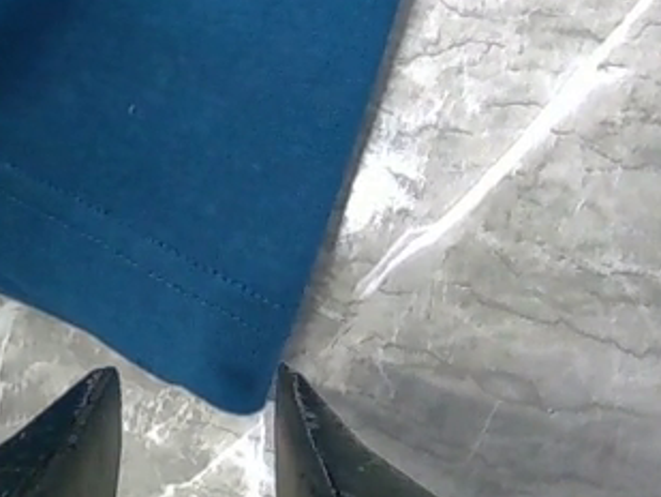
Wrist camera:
What is the distance between the camera and point (x=48, y=431) in m?
Its depth is about 0.109 m.
What is the distance between the camera and point (x=360, y=208) in m?
Its depth is about 0.162 m.
What is the distance between the camera and point (x=187, y=298) in m?
Its depth is about 0.175 m.
